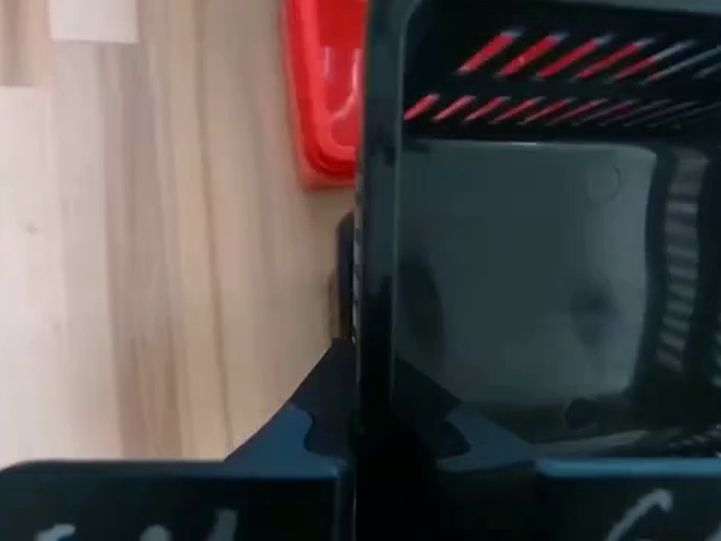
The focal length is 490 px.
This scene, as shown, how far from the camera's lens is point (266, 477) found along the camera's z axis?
34mm

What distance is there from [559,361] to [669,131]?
0.280 feet

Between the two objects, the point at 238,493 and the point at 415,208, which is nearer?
the point at 238,493

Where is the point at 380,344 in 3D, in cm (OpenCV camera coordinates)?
(0.3, 1.1, 7.5)

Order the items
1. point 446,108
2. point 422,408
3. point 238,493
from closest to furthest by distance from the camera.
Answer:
point 238,493 < point 422,408 < point 446,108

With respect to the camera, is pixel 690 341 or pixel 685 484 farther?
pixel 690 341

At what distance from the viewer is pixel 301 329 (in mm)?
264

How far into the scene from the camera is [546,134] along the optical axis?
16.6 cm

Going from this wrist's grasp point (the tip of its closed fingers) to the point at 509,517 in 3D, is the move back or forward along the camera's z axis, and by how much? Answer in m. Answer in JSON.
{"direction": "back", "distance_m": 0.066}

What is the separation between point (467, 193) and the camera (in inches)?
6.40

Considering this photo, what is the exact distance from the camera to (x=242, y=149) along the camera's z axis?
26.3 centimetres

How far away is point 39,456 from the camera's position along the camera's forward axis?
206 millimetres

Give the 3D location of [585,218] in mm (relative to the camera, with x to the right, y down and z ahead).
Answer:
(77, -18, 175)

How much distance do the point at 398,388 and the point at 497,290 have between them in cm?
9.8

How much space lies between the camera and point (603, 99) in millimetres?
145

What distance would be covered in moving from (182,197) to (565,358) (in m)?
0.192

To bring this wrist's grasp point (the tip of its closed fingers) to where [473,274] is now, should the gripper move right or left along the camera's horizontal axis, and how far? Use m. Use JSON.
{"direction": "right", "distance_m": 0.037}

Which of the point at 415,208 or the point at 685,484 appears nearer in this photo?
the point at 685,484

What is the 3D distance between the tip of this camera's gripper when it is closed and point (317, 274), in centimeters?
16.4

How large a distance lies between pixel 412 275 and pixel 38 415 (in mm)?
183

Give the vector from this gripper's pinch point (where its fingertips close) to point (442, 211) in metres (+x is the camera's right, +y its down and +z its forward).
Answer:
(0.026, -0.038, 0.051)

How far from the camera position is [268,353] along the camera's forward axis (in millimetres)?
255

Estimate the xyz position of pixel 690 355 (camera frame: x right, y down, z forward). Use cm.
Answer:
(12.0, 3.1, 18.9)

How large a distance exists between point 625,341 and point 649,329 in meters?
0.011

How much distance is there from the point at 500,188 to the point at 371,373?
0.362ft

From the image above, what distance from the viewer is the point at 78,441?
0.214 m

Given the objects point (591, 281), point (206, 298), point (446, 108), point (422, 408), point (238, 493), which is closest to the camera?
point (238, 493)
